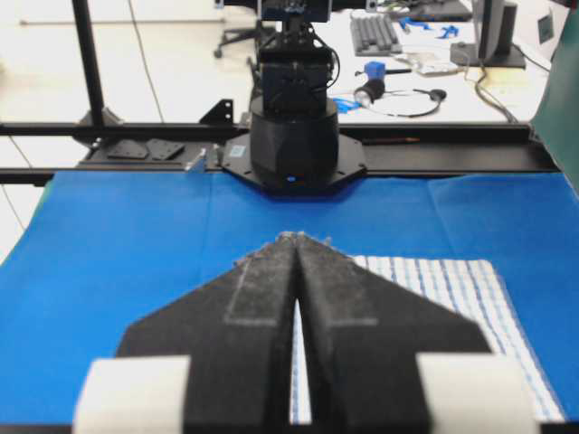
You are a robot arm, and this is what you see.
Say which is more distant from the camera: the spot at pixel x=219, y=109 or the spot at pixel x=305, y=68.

Between the spot at pixel x=219, y=109 and the spot at pixel x=305, y=68, the greater distance from the camera belongs to the spot at pixel x=219, y=109.

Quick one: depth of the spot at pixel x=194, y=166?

The distance from the camera to the spot at pixel x=194, y=166 is 825 mm.

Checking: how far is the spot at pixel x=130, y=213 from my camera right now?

The depth at the spot at pixel x=130, y=213 is 731 mm.

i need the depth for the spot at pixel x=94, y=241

The camera's distance to the spot at pixel x=94, y=241 comes out to 677 mm.

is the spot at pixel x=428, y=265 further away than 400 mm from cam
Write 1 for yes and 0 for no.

1

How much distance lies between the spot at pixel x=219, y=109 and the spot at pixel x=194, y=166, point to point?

The vector from the spot at pixel x=219, y=109 to the spot at pixel x=194, y=166 has a length of 145 mm.

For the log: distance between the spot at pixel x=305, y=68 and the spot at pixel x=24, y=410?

The actual distance between the spot at pixel x=305, y=68 and the spot at pixel x=24, y=410 is close to 448 mm.

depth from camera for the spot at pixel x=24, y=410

The camera's distance to the spot at pixel x=24, y=410 comes out to 470 mm.

